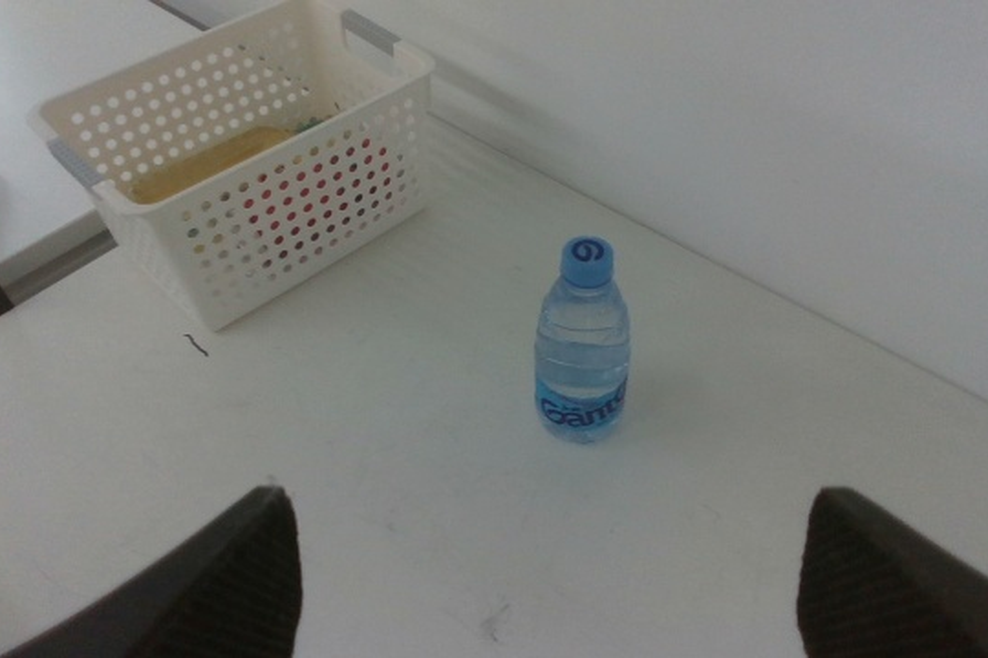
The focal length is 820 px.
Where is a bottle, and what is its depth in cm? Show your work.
Pixel: (582, 331)
Endpoints: (536, 339), (628, 339)
Span in pixels = 628 - 536 = 92 px
Real span ≈ 5.9 cm
Depth = focal length · real span / span in pixels = 820 · 5.9 / 92 = 52.6 cm
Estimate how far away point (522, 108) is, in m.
0.766
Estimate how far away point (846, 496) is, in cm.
11.1
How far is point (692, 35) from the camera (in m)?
0.602
